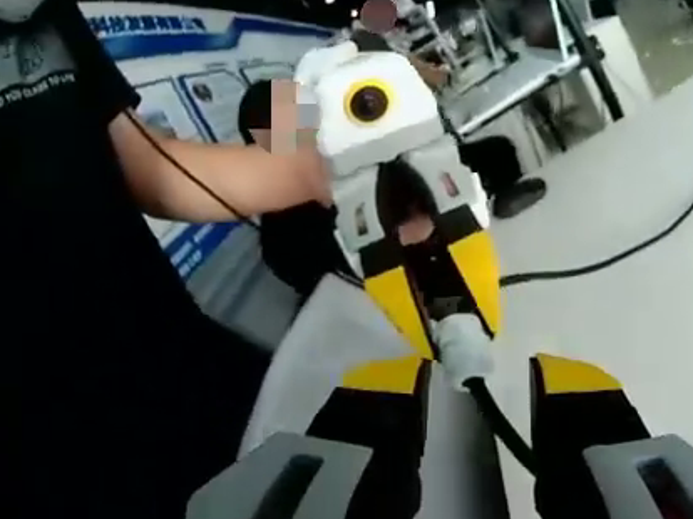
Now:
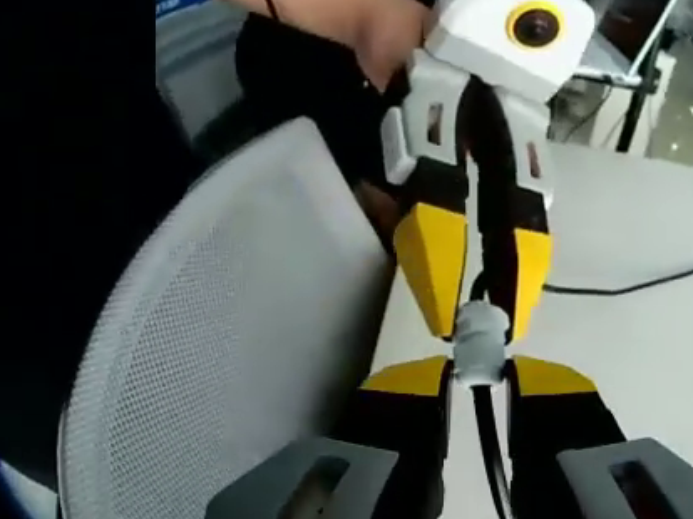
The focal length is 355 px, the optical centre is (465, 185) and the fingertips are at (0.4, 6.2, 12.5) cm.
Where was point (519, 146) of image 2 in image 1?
[434, 183]
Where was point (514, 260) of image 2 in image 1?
[457, 269]
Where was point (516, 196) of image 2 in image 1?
[443, 222]
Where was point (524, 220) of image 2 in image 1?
[456, 234]
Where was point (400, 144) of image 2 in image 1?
[346, 252]
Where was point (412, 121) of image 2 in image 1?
[346, 231]
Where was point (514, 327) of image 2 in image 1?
[488, 322]
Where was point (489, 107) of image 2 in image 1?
[404, 173]
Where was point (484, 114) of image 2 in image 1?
[403, 181]
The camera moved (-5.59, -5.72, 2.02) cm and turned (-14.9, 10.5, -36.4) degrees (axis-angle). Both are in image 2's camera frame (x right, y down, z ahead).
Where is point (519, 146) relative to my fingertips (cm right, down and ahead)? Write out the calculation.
Same point in image 1: (434, 183)
Lens distortion: small
Without the rotation = (434, 183) rotated by (14.9, -10.5, 36.4) degrees = (406, 52)
Parallax in x = 406 - 519 = -113 px
Pixels from centre = 406 - 465 = -59 px
Depth = (focal length * move right - pixels from centre * move ahead) / parallax = (355 * (-5.59) - (-59) * 2.02) / (-113) = (-1984.45 - (-119.18)) / (-113) = -1865.27 / (-113) = 16.5 cm
Right of the camera = (x - centre x) * depth / focal length = (519 - 465) * 16.5 / 355 = 2.5 cm
Down from the camera = (y - centre y) * depth / focal length = (146 - 185) * 16.5 / 355 = -1.8 cm
Offset = (right, down, depth) - fingertips = (2.5, -1.8, 16.5) - (0.4, 6.2, 12.5) = (2.1, -8.0, 4.0) cm
Is that point where the fingertips would close? no
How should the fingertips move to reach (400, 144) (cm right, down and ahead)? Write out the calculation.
Same point in image 1: (346, 252)
Lens distortion: small
Without the rotation = (346, 252) rotated by (14.9, -10.5, 36.4) degrees = (281, 53)
Parallax in x = 281 - 400 = -119 px
Pixels from centre = 281 - 465 = -184 px
Depth = (focal length * move right - pixels from centre * move ahead) / parallax = (355 * (-5.59) - (-184) * 2.02) / (-119) = (-1984.45 - (-371.68)) / (-119) = -1612.77 / (-119) = 13.6 cm
Right of the camera = (x - centre x) * depth / focal length = (400 - 465) * 13.6 / 355 = -2.5 cm
Down from the camera = (y - centre y) * depth / focal length = (144 - 185) * 13.6 / 355 = -1.6 cm
Offset = (right, down, depth) - fingertips = (-2.5, -1.6, 13.6) - (0.4, 6.2, 12.5) = (-2.9, -7.8, 1.1) cm
Is that point where the fingertips would close? no
